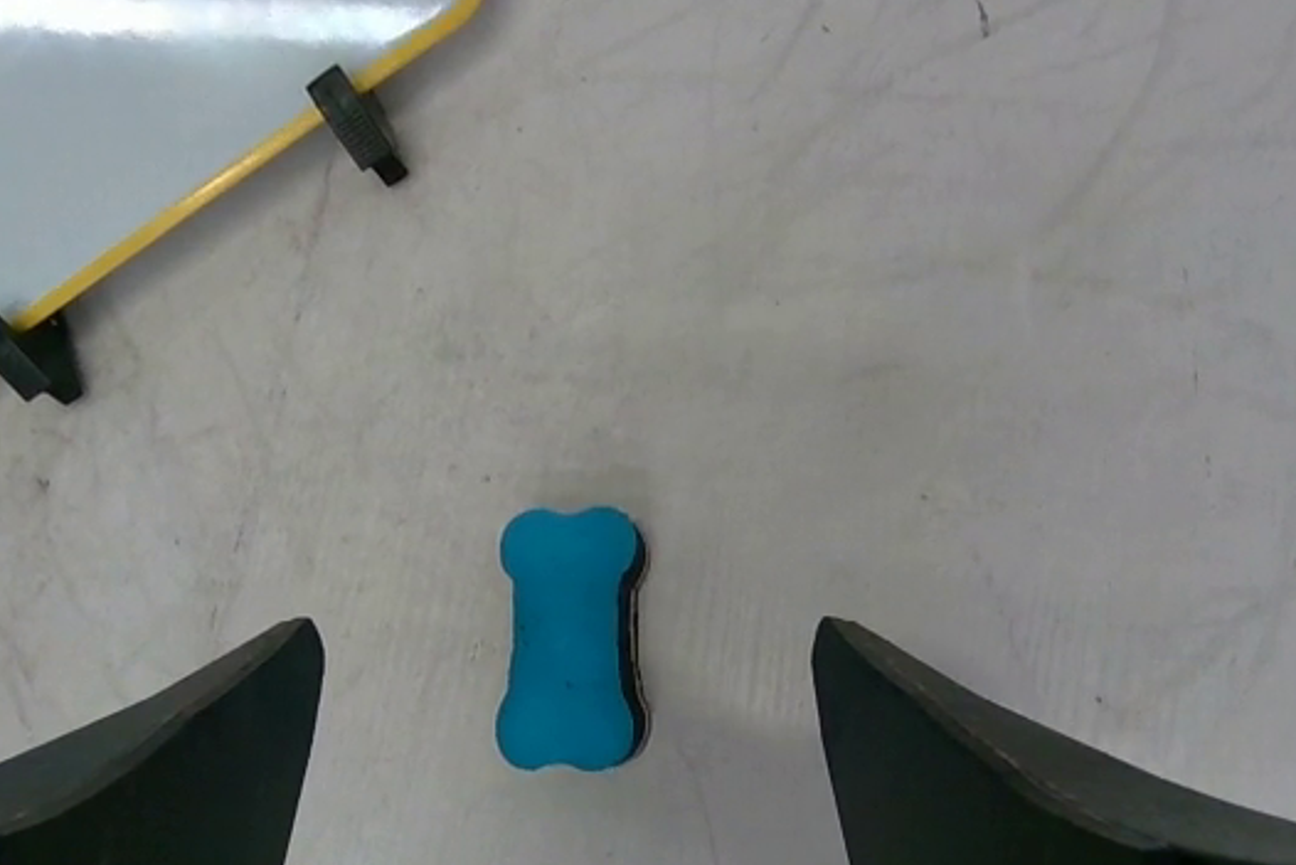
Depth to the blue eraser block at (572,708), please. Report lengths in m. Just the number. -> 0.259
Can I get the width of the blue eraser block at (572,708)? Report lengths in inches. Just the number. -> 1.3
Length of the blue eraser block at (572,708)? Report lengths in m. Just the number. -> 0.069
